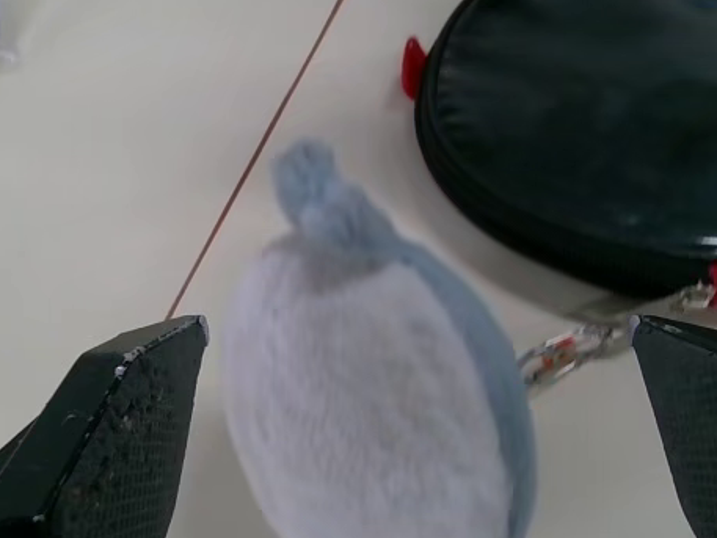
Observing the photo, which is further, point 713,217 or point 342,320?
point 713,217

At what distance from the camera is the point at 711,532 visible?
0.256 ft

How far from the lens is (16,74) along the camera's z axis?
0.321 metres

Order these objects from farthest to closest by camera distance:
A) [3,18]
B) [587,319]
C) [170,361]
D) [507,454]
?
[3,18]
[587,319]
[507,454]
[170,361]

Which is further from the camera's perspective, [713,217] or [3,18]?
[3,18]

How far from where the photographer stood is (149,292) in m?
0.220

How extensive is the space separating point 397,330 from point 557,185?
0.115 m

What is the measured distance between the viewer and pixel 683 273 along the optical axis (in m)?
0.182

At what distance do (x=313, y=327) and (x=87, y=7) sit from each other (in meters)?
0.310

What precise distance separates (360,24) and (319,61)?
0.031m

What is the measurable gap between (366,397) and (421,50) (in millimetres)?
185

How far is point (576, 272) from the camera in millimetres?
196

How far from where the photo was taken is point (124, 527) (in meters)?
0.068

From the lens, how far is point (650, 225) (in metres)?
0.193

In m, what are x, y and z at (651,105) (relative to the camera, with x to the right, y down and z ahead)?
(0.106, -0.059, 0.222)

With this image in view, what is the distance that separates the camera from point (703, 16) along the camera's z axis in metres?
0.244

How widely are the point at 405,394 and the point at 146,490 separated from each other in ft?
0.180

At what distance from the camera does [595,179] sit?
20.6 centimetres

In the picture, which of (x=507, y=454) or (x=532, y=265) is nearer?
(x=507, y=454)

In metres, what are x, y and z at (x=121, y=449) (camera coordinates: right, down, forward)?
(-0.027, 0.020, 0.068)

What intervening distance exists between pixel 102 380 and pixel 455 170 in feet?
0.557

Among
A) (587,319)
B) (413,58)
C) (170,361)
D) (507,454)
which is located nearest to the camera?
(170,361)

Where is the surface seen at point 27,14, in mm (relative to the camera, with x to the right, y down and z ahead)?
(-189, -145, 353)
